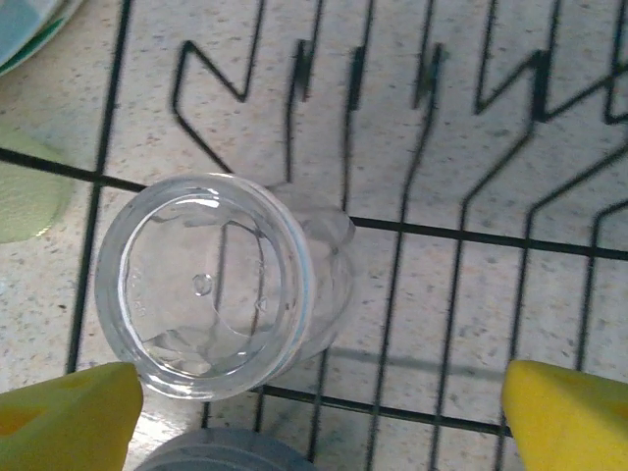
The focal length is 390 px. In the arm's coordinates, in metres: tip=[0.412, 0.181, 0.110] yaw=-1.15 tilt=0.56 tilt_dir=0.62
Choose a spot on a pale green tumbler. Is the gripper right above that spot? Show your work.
Pale green tumbler: at (25, 191)
Spot straight below the gripper: (344, 326)
Offset right in the image ~ -0.151 m
Offset up in the image ~ 0.065 m
Image right, in the arm's axes = (cos(yaw), sin(yaw)) = (cos(-1.15), sin(-1.15)) = (0.408, -0.913)
Image up, in the arm's axes = (-sin(yaw), cos(yaw)) = (0.913, 0.408)
Move = offset right * image right + offset up * image up = -0.151 * (0.408, -0.913) + 0.065 * (0.913, 0.408) = (-0.002, 0.164) m
Target = tip + move = (0.412, 0.181) + (-0.002, 0.164) = (0.410, 0.345) m
Length of the move = sqrt((-0.002)**2 + 0.164**2) = 0.164 m
Lined up (within 0.02 m)? 0.164 >= 0.02, so no
